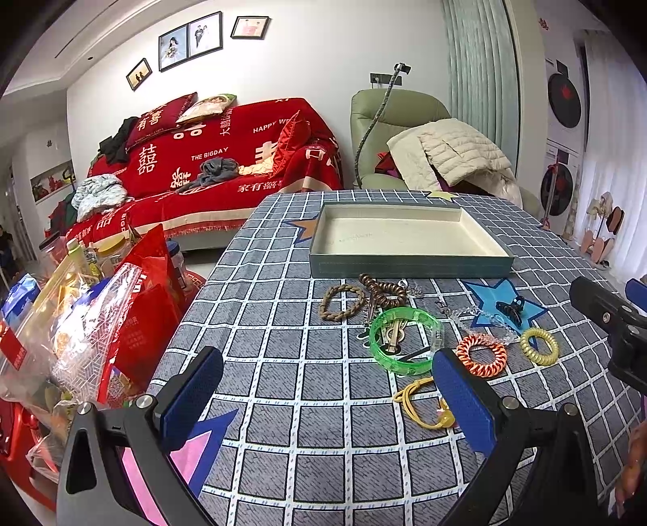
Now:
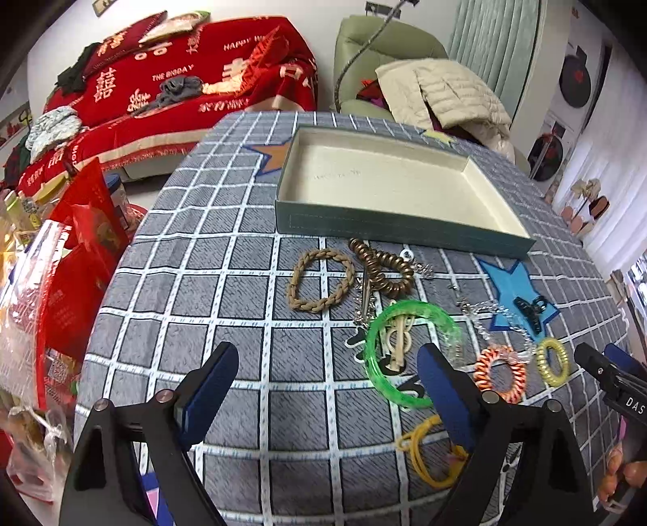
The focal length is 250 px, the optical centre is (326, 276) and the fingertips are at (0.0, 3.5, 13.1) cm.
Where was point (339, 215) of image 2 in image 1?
[356, 261]
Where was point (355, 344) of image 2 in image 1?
[364, 337]
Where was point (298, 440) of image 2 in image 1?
[322, 393]
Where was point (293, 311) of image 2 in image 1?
[323, 320]
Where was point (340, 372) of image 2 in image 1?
[353, 353]
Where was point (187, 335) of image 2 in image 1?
[250, 336]
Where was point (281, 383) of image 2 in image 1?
[313, 359]
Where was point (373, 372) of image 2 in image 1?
[376, 352]
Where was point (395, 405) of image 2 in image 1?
[392, 373]
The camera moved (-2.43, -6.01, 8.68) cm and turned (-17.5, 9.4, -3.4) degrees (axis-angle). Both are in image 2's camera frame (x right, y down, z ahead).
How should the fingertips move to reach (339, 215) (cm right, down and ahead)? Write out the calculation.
In image 1: (356, 261)
Lens distortion: small
With the camera's turn undone = (356, 261) rotated by (17.5, -9.4, 3.4) degrees = (318, 181)
Parallax in y = 181 - 215 = -34 px
Pixels from centre = 181 - 276 = -95 px
Depth = (focal length · move down - pixels from centre · move ahead) / parallax = (250 · (-6.01) - (-95) · 8.68) / (-34) = (-1502.5 - (-824.6)) / (-34) = -677.9 / (-34) = 19.9 cm
Right of the camera ≈ 1.1 cm
Down from the camera ≈ -5.0 cm
From the fingertips = (right, down, depth) - fingertips = (1.1, -5.0, 19.9) - (0.0, 3.5, 13.1) = (1.1, -8.5, 6.8) cm
If I closed now, would that point be between the fingertips? no
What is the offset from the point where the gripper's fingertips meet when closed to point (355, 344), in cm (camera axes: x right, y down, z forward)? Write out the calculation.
In image 1: (364, 337)
Lens distortion: small
With the camera's turn undone = (364, 337) rotated by (17.5, -9.4, 3.4) degrees = (321, 260)
Parallax in y = 260 - 344 = -84 px
Pixels from centre = 260 - 276 = -16 px
Depth = (focal length · move down - pixels from centre · move ahead) / parallax = (250 · (-6.01) - (-16) · 8.68) / (-84) = (-1502.5 - (-138.88)) / (-84) = -1363.62 / (-84) = 16.2 cm
Right of the camera ≈ 2.0 cm
Down from the camera ≈ 4.5 cm
From the fingertips = (right, down, depth) - fingertips = (2.0, 4.5, 16.2) - (0.0, 3.5, 13.1) = (2.0, 1.0, 3.1) cm
If I closed now, would that point be between the fingertips? no
